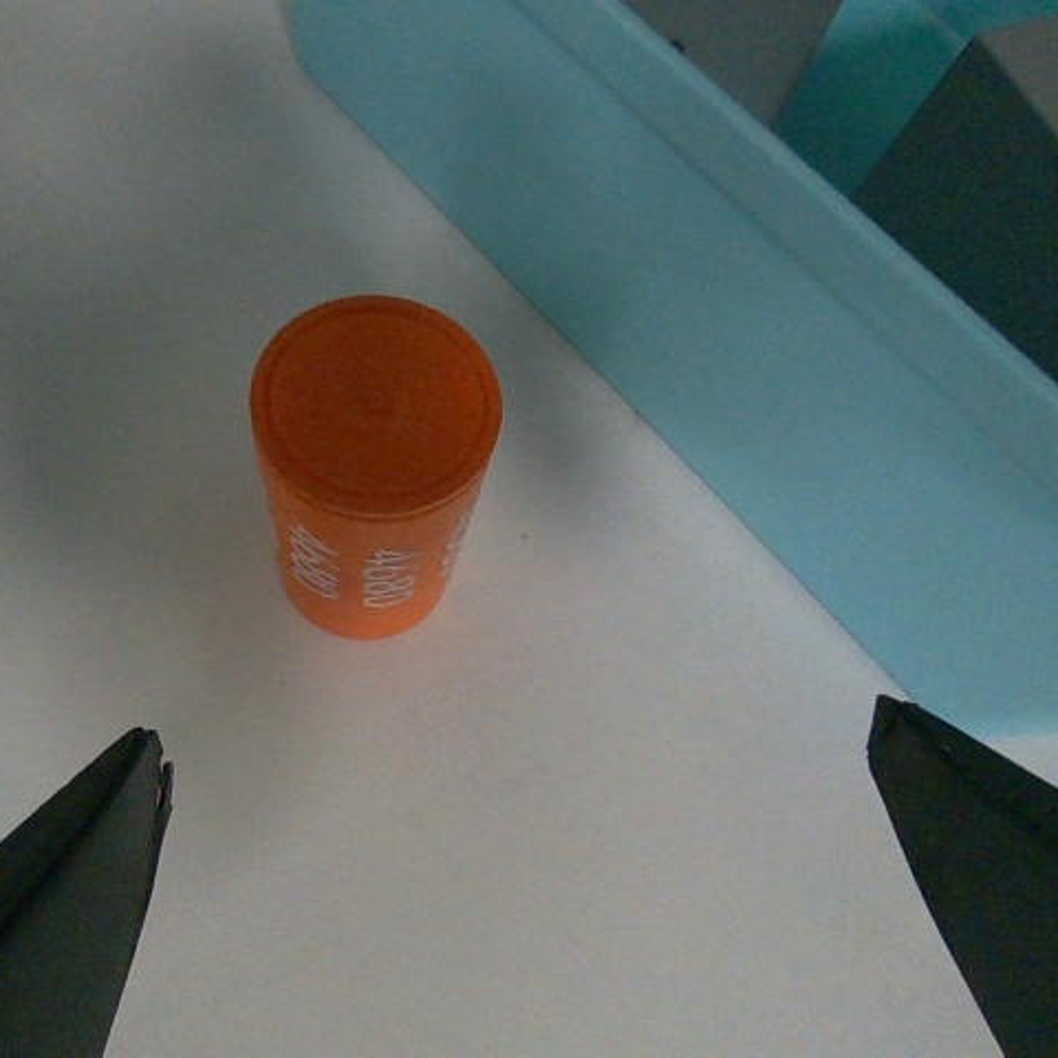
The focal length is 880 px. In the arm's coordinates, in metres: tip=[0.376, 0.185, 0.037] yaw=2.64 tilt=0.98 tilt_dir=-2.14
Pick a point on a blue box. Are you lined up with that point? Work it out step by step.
Blue box: pixel (922, 474)
Going straight down, the gripper lands at: (388, 853)
Error right in the picture ~ 0.102 m
Error up in the picture ~ 0.067 m
Picture right, in the arm's axes = (cos(yaw), sin(yaw)) = (cos(2.64), sin(2.64)) = (-0.877, 0.481)
Picture up, in the arm's axes = (-sin(yaw), cos(yaw)) = (-0.481, -0.877)
Move = error right * picture right + error up * picture up = 0.102 * (-0.877, 0.481) + 0.067 * (-0.481, -0.877) = (-0.122, -0.010) m
Target = tip + move = (0.376, 0.185) + (-0.122, -0.010) = (0.254, 0.175) m
Length of the move = sqrt((-0.122)**2 + (-0.010)**2) = 0.122 m
Lined up (within 0.02 m)? 0.122 >= 0.02, so no
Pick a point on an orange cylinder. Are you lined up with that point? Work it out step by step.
Orange cylinder: pixel (373, 402)
Going straight down, the gripper lands at: (388, 853)
Error right in the picture ~ -0.012 m
Error up in the picture ~ 0.070 m
Picture right, in the arm's axes = (cos(yaw), sin(yaw)) = (cos(2.64), sin(2.64)) = (-0.877, 0.481)
Picture up, in the arm's axes = (-sin(yaw), cos(yaw)) = (-0.481, -0.877)
Move = error right * picture right + error up * picture up = -0.012 * (-0.877, 0.481) + 0.070 * (-0.481, -0.877) = (-0.023, -0.067) m
Target = tip + move = (0.376, 0.185) + (-0.023, -0.067) = (0.353, 0.118) m
Length of the move = sqrt((-0.023)**2 + (-0.067)**2) = 0.071 m
Lined up (within 0.02 m)? 0.071 >= 0.02, so no
